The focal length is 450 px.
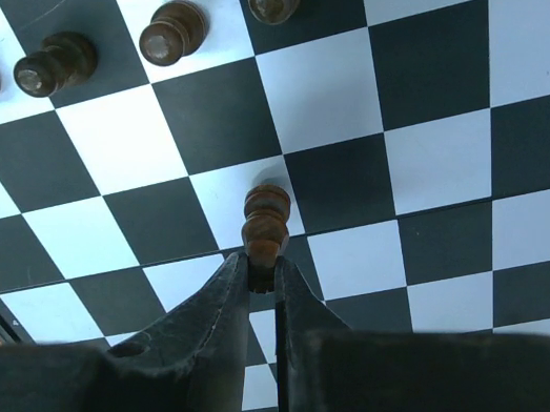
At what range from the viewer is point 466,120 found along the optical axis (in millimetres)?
151

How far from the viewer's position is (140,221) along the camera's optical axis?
0.178m

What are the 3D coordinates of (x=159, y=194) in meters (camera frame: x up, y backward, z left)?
(0.004, -0.171, 0.044)

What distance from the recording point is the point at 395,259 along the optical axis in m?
0.184

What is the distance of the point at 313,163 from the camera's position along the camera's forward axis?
0.531 feet

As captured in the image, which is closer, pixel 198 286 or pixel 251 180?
pixel 251 180

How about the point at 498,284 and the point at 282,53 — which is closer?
the point at 282,53

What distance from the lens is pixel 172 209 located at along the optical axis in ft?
0.572

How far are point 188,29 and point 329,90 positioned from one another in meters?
0.048

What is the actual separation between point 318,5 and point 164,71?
0.172 ft

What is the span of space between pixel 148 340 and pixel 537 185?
14.9 centimetres

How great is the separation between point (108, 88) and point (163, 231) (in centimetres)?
5.9

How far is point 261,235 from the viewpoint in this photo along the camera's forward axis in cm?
14.4

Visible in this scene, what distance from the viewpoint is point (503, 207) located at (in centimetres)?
16.9

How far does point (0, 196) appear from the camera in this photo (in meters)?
0.174

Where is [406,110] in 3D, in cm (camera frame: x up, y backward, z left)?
(3.2, -15.0, -4.4)

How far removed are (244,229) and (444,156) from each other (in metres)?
0.075

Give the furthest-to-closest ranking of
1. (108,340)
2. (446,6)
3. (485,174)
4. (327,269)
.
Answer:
(108,340) → (327,269) → (485,174) → (446,6)

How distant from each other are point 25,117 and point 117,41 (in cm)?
4.5

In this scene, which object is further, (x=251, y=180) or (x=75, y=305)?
(x=75, y=305)

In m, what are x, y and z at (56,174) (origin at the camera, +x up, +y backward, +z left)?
(0.011, -0.168, 0.081)

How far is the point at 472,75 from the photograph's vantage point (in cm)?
14.3

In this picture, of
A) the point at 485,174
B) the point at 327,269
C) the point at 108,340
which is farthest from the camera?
the point at 108,340
